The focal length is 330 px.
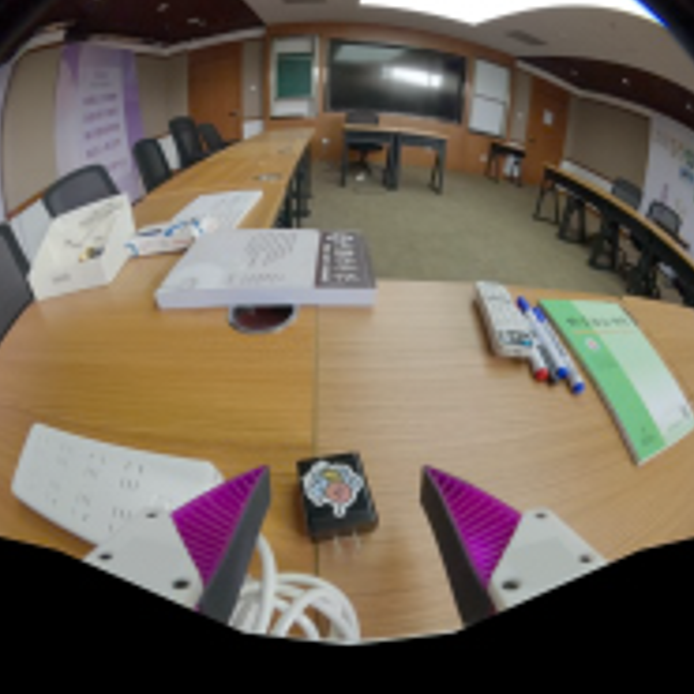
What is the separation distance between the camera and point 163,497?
0.180 meters

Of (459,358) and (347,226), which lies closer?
(459,358)

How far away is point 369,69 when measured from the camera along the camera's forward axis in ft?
12.225

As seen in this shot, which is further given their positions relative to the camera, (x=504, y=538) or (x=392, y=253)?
(x=392, y=253)

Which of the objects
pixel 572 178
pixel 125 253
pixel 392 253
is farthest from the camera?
pixel 572 178

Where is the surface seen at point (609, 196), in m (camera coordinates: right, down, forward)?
(2.570, -1.475, 2.132)

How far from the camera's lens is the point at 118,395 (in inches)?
10.83

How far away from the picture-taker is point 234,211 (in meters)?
0.654

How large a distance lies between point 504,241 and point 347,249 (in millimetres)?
2680

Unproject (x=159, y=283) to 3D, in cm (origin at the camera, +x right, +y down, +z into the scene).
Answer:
(-28.7, -9.8, 43.7)

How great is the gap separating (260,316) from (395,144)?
3576 mm

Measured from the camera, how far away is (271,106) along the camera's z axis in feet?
13.445

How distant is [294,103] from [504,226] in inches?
149.60

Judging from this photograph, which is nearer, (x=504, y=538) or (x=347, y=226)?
(x=504, y=538)

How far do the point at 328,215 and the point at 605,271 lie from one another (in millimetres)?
2846

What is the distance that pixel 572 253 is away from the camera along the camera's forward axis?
105.74 inches

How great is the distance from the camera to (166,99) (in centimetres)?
356.1

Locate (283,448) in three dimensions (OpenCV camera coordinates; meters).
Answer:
(-0.051, 0.081, 0.251)

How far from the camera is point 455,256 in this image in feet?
7.385

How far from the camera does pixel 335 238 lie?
0.501 m

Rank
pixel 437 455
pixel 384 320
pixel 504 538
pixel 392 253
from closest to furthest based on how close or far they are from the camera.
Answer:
pixel 504 538
pixel 437 455
pixel 384 320
pixel 392 253

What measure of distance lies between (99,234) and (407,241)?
2234 mm

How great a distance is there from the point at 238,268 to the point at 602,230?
3466 mm
